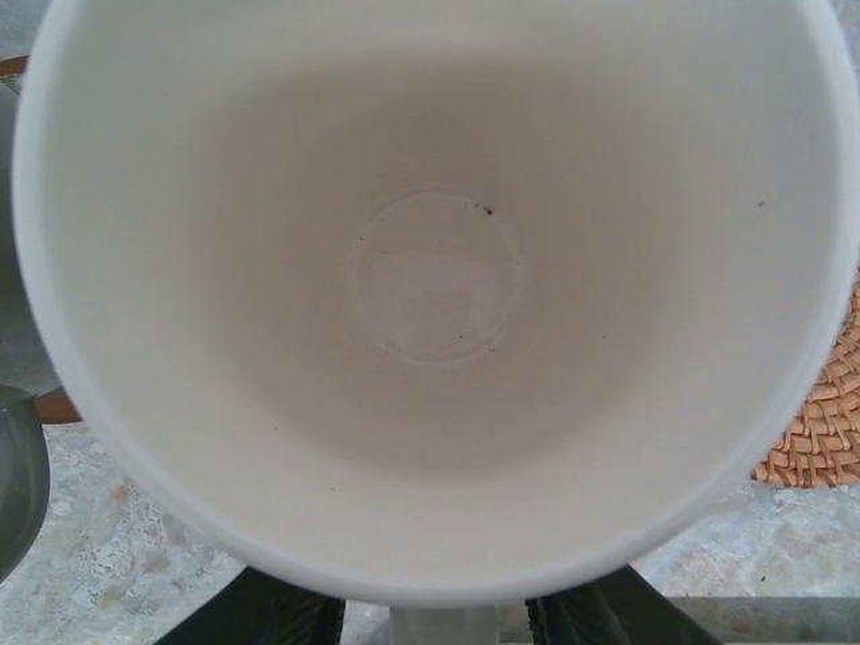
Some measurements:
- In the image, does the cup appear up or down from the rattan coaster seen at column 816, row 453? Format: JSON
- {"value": "up"}
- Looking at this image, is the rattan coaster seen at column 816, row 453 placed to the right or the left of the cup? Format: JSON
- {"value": "right"}
